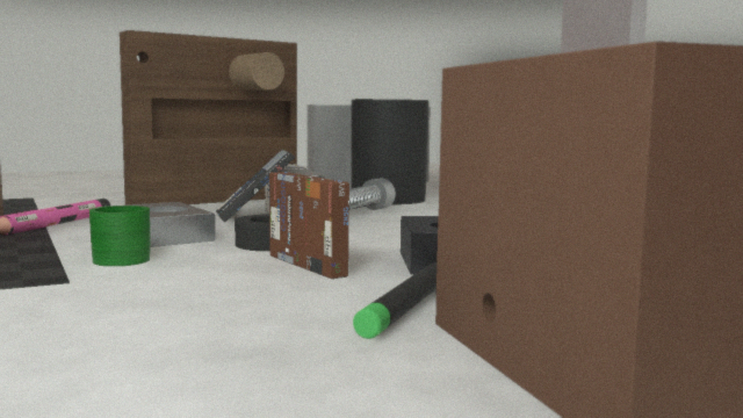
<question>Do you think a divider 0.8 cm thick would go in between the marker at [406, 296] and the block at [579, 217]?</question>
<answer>yep</answer>
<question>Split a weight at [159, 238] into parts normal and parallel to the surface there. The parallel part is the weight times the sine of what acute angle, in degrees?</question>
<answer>90°</answer>
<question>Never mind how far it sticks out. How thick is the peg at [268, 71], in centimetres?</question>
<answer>3.7 cm</answer>
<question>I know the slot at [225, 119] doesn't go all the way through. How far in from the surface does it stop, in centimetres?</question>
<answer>1.4 cm</answer>
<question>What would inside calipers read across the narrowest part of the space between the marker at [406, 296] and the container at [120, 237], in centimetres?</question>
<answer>18.3 cm</answer>
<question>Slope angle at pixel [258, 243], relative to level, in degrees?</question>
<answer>90°</answer>
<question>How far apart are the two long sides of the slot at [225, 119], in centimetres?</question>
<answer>4.1 cm</answer>
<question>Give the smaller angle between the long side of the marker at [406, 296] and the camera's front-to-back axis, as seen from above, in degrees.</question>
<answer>21°</answer>
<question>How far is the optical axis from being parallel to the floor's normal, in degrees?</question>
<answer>82°</answer>
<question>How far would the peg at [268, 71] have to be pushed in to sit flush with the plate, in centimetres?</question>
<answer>5.2 cm</answer>
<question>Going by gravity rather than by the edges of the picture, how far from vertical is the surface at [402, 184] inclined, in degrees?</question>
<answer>1°</answer>
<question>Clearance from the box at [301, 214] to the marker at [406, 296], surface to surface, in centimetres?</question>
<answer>4.8 cm</answer>
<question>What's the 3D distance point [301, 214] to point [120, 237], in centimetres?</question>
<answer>11.5 cm</answer>
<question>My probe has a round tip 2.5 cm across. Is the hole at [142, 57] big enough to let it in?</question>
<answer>nope</answer>
